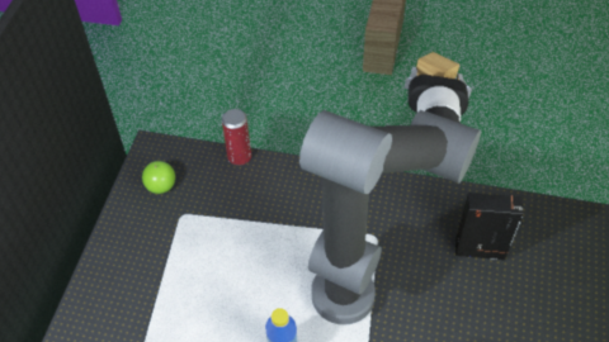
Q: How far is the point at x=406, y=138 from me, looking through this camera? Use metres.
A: 1.10 m.
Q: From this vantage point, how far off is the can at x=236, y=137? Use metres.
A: 1.54 m.
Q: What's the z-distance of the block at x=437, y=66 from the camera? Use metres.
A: 1.40 m.
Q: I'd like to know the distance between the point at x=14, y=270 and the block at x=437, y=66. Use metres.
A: 0.88 m.
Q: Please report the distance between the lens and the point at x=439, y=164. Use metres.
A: 1.18 m.
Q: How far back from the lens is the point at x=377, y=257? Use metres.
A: 1.31 m.
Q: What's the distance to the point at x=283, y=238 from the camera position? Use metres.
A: 1.51 m.
